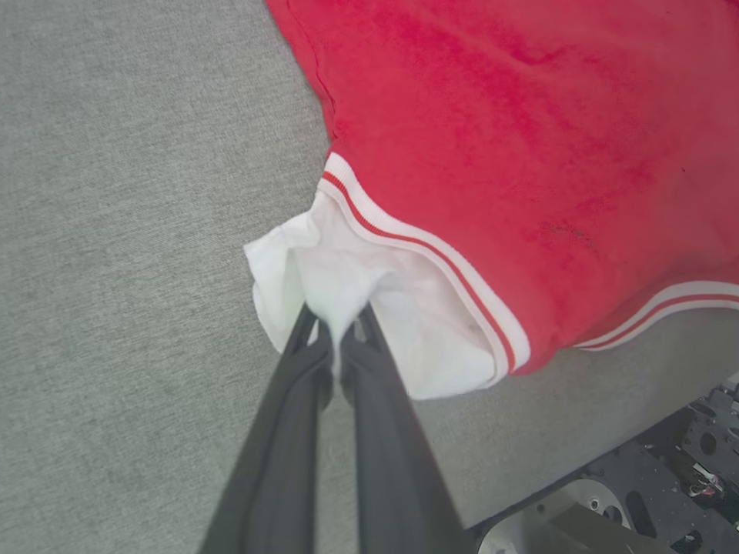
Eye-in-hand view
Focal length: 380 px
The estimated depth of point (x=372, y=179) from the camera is 16.8 centimeters.
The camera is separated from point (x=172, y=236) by 16.3 centimeters.
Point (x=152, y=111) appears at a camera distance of 17.0 centimeters.
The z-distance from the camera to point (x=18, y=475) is 14.2 centimeters.
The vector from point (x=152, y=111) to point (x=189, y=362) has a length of 11.8 centimeters.
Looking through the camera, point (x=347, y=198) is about 16.5 centimeters away.
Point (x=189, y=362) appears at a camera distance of 15.9 centimeters.
